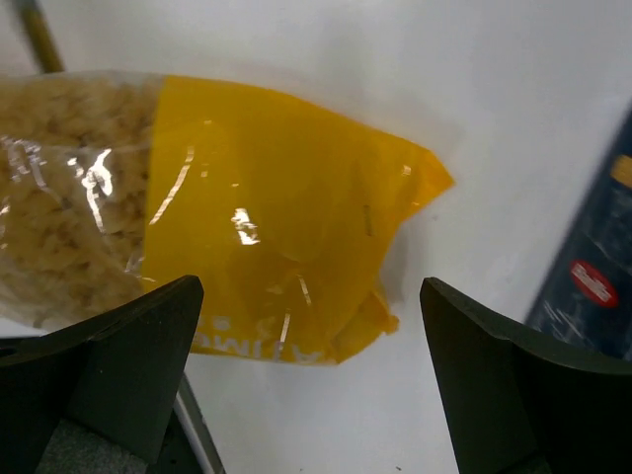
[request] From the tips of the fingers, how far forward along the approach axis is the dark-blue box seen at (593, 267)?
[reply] 43 mm
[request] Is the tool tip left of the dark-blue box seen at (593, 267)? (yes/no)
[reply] Yes
